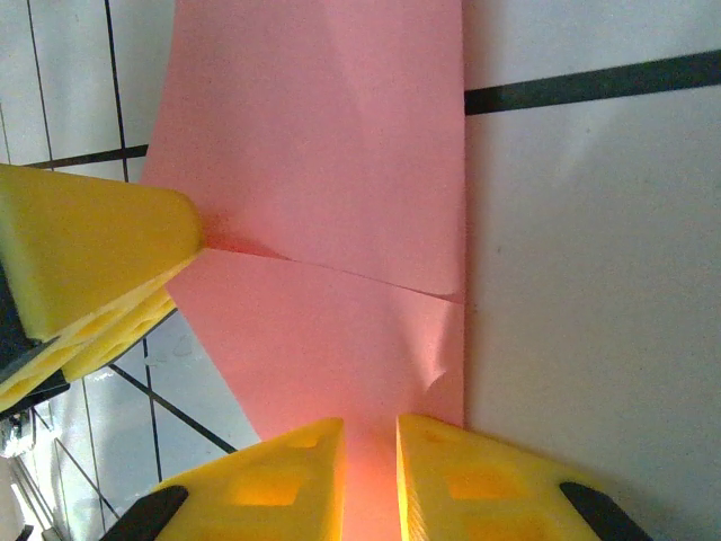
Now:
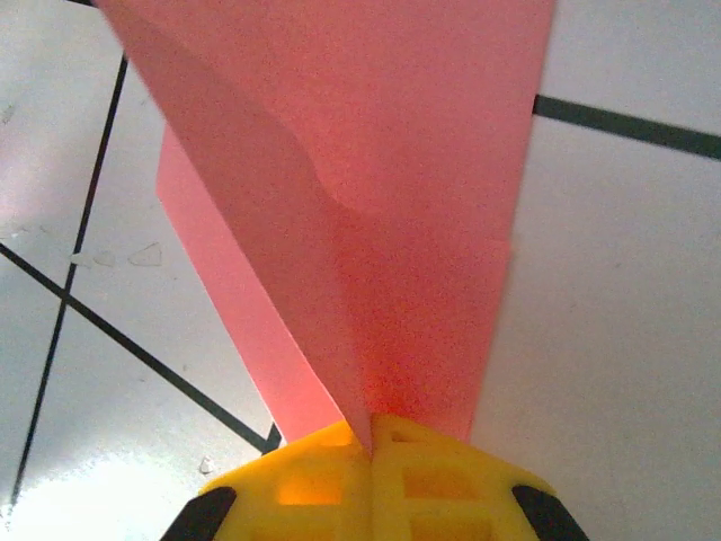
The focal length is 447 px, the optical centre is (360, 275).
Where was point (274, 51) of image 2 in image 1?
[196, 149]
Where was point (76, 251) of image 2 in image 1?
[145, 356]
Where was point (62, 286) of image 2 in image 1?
[146, 385]
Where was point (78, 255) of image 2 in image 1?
[147, 358]
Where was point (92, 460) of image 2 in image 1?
hidden
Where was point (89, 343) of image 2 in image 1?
[172, 428]
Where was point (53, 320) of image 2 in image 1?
[150, 415]
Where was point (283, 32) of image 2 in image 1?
[196, 131]
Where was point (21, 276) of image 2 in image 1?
[126, 385]
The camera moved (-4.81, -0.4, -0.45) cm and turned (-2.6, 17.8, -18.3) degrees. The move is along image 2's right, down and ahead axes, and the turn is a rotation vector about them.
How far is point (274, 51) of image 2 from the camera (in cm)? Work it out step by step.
Same point in image 1: (196, 149)
Lens distortion: small
Without the rotation = (196, 149) rotated by (2.6, -17.8, 18.3) degrees = (75, 24)
Shift in x = 75 - 274 = -199 px
Pixels from centre = 75 - 360 = -285 px
Depth = (focal length × move right - pixels from centre × move ahead) / shift = (447 × (-4.81) - (-285) × (-0.45)) / (-199) = (-2150.07 - 128.25) / (-199) = -2278.32 / (-199) = 11.4 cm
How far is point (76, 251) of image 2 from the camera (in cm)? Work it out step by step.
Same point in image 1: (145, 356)
Lens distortion: small
Without the rotation = (145, 356) rotated by (2.6, -17.8, 18.3) degrees = (-77, 238)
Shift in x = -77 - 76 = -153 px
Pixels from centre = -77 - 360 = -437 px
Depth = (focal length × move right - pixels from centre × move ahead) / shift = (447 × (-4.81) - (-437) × (-0.45)) / (-153) = (-2150.07 - 196.65) / (-153) = -2346.72 / (-153) = 15.3 cm
